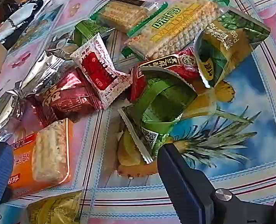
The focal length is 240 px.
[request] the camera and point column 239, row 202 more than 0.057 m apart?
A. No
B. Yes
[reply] B.
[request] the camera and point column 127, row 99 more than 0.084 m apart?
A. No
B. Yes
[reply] B.
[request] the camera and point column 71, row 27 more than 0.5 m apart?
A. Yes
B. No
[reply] B.
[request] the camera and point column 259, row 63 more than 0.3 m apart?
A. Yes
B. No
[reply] B.
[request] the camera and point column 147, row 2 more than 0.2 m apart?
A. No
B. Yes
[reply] B.
